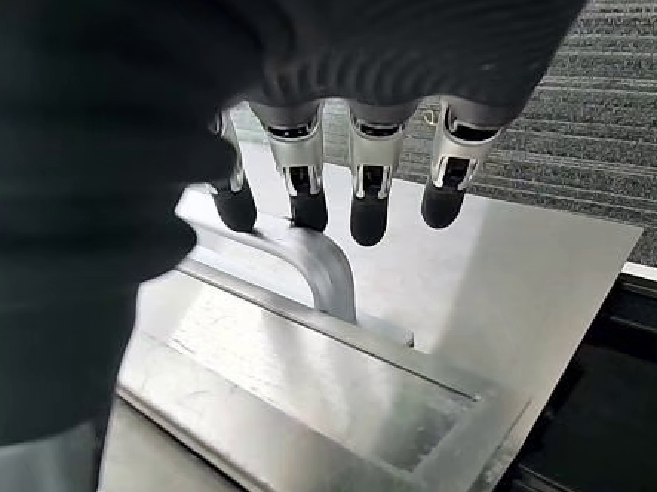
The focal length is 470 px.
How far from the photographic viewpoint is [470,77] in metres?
0.090

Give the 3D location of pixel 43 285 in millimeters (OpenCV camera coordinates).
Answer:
(-48, 7, 80)

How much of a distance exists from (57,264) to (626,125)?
2.183 feet

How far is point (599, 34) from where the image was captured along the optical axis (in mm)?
588

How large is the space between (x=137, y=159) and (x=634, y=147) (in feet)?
2.148

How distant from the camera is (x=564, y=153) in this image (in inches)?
24.61

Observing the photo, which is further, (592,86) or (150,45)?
(592,86)

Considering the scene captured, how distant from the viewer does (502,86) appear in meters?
0.096

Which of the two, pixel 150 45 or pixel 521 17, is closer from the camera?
pixel 150 45

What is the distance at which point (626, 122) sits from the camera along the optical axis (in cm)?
58.0

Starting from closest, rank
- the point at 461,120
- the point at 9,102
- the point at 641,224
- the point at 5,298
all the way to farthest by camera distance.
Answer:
the point at 9,102 < the point at 5,298 < the point at 461,120 < the point at 641,224

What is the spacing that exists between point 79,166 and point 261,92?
0.107ft

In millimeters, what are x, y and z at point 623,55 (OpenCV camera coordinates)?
(341, -217, 576)

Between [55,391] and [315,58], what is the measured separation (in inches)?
3.16

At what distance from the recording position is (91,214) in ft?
0.190

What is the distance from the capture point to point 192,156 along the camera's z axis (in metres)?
0.064

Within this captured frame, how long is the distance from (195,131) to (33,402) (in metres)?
0.067

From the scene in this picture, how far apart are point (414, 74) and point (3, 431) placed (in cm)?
10.2

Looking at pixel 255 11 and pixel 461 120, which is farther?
pixel 461 120

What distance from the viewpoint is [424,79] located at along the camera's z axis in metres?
0.090

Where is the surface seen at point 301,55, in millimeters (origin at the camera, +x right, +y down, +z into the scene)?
(-4, -28, 75)

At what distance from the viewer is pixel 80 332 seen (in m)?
0.091

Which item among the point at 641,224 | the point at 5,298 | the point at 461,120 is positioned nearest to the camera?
the point at 5,298
